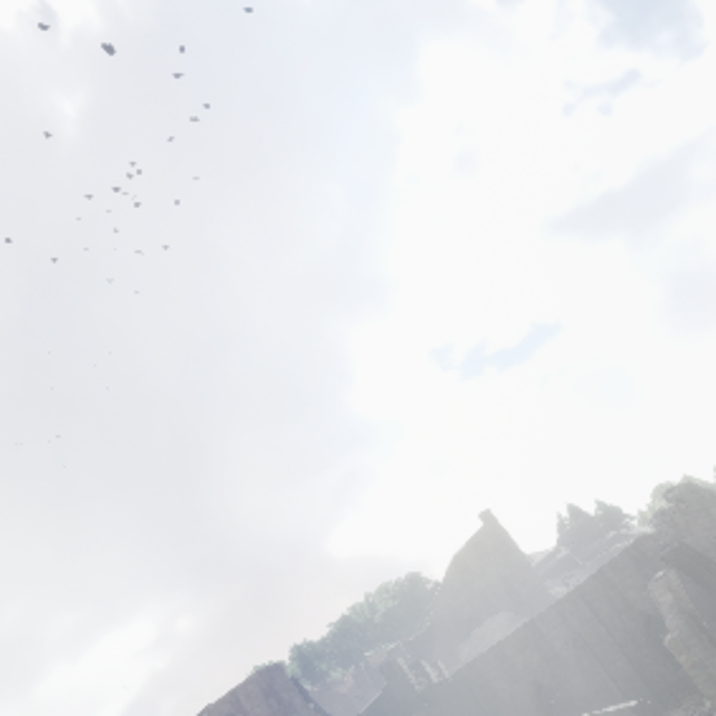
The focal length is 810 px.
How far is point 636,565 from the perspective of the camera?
132ft

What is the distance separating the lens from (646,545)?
39518mm

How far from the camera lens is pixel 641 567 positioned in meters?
40.0

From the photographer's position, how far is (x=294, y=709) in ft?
131

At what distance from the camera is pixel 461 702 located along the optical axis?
46.7m

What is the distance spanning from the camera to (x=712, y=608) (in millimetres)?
37547

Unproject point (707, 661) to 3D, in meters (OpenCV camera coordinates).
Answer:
(10.73, 9.88, 26.77)

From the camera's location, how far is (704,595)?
3776 cm

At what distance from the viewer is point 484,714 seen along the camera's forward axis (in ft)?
150

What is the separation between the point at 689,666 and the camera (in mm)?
26779

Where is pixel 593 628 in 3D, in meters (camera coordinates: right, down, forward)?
(11.30, 13.78, 41.15)

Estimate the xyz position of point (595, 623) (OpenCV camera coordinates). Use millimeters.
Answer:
(11372, 13489, 41071)
